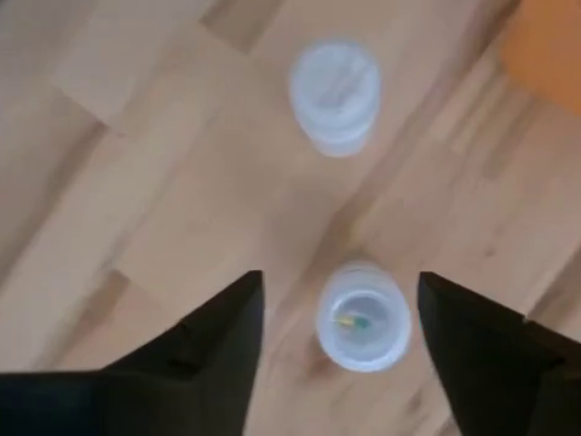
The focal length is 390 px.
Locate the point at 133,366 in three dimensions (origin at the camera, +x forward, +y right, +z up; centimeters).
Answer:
(5.9, -2.3, -2.2)

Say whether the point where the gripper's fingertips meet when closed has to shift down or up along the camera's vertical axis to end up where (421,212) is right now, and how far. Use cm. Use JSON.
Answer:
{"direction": "up", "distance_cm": 2.1}

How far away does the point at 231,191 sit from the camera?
196 millimetres

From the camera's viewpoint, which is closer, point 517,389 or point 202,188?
point 517,389

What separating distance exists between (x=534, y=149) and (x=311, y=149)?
104 mm

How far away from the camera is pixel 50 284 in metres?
0.21

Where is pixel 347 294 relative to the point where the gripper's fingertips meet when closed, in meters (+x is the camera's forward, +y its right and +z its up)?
(0.019, 0.003, -0.006)

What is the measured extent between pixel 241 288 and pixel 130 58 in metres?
0.16

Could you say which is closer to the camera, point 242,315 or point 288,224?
point 242,315

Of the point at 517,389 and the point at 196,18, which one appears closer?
the point at 517,389

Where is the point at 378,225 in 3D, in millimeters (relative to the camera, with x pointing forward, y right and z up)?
(186, 42, -4)

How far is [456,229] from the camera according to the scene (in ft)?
0.59

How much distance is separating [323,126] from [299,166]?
56 mm

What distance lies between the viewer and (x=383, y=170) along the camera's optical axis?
18.6cm

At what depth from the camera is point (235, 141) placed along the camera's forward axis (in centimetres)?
19.6

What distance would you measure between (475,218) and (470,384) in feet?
0.39

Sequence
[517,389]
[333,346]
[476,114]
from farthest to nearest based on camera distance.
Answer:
[476,114], [333,346], [517,389]

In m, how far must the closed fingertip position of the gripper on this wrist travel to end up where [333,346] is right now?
0.03

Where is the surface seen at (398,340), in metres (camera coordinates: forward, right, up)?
(0.126, 0.035, -0.040)

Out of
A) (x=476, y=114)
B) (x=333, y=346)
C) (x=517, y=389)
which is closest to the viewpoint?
(x=517, y=389)

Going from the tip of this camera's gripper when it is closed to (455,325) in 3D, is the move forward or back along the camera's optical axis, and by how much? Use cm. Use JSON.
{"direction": "back", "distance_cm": 2.7}

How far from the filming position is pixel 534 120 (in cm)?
17.6

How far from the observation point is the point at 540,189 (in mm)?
176

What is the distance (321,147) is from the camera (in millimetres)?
179

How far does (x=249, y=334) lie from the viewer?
0.09 metres

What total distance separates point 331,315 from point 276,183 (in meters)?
0.08

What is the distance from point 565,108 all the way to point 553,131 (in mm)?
12
